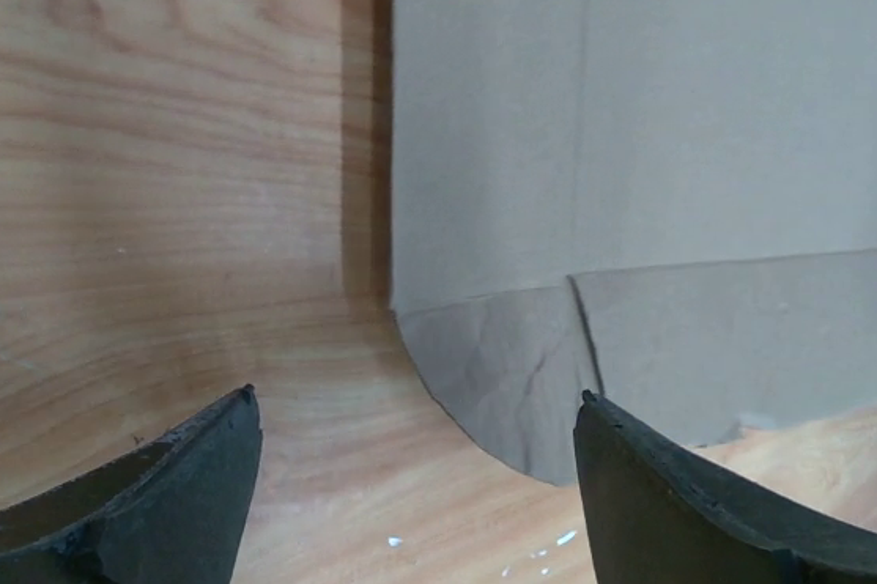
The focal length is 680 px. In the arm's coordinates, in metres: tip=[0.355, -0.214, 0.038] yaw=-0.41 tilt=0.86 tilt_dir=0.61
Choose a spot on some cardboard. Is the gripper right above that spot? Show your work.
Cardboard: at (737, 137)
Going straight down, the gripper lands at: (361, 376)
Error right in the picture ≈ 0.129 m
Error up in the picture ≈ 0.065 m
Picture right, in the arm's axes = (cos(yaw), sin(yaw)) = (cos(-0.41), sin(-0.41)) = (0.917, -0.399)
Picture up, in the arm's axes = (-sin(yaw), cos(yaw)) = (0.399, 0.917)
Move = error right × picture right + error up × picture up = 0.129 × (0.917, -0.399) + 0.065 × (0.399, 0.917) = (0.144, 0.008) m
Goal = tip + move = (0.355, -0.214) + (0.144, 0.008) = (0.499, -0.206) m
Distance to move = √(0.144² + 0.008²) = 0.144 m
Lined up (within 0.02 m)? 0.144 ≥ 0.02, so no
